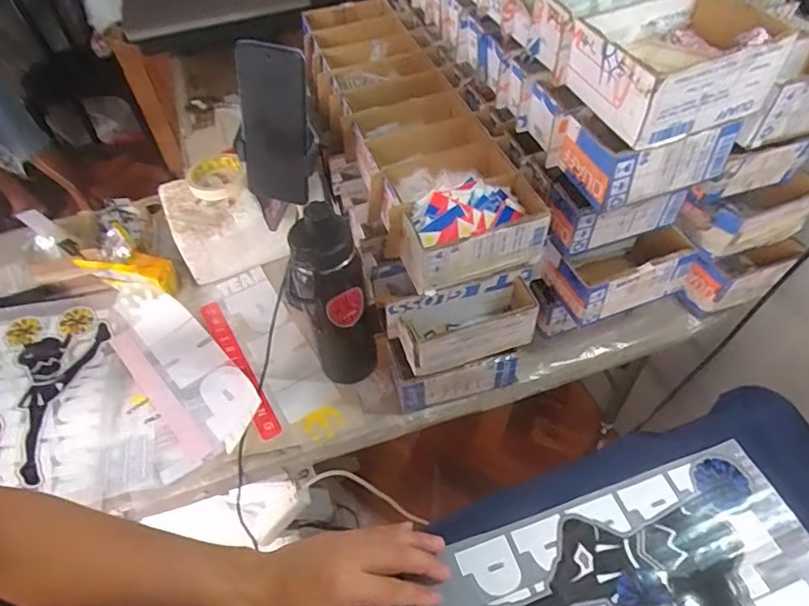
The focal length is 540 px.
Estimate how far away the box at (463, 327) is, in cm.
64.3
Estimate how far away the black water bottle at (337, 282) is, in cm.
65.0
